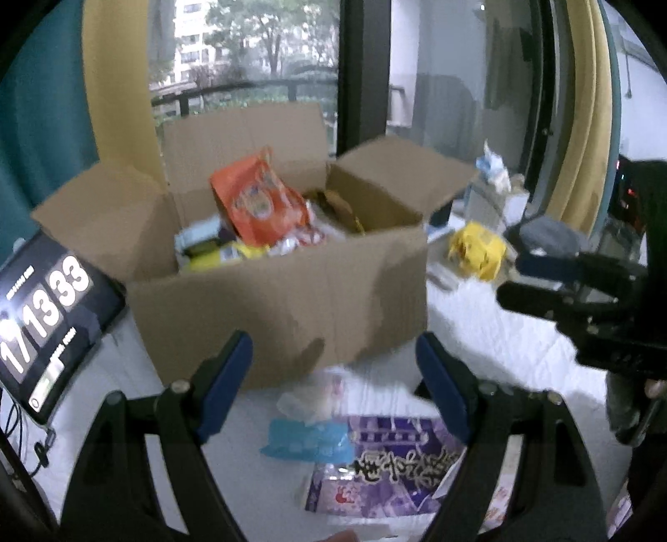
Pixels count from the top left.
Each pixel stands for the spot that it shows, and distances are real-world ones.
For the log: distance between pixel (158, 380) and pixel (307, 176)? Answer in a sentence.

The actual distance between pixel (158, 380) and pixel (307, 176) is close to 14.3 in.

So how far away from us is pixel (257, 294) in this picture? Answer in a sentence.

Seen from the camera, pixel (257, 294) lies at a depth of 7.2 in.

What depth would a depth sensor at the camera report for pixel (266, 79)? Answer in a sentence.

From the viewpoint of this photo, pixel (266, 79) is 14.0 in away.

